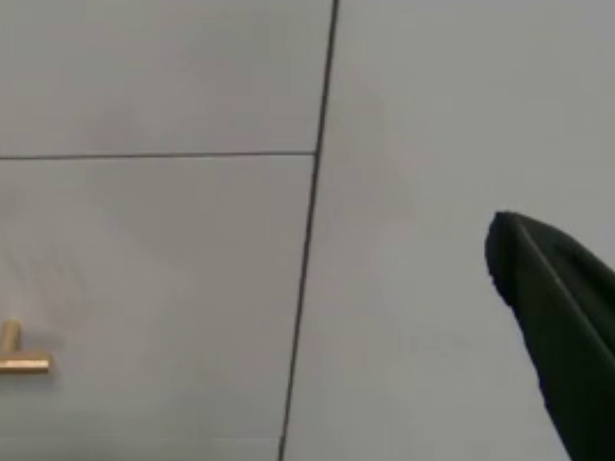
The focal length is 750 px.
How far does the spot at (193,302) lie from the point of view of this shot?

0.346 meters

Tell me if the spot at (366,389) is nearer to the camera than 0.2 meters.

no

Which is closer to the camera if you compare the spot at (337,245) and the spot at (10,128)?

the spot at (10,128)

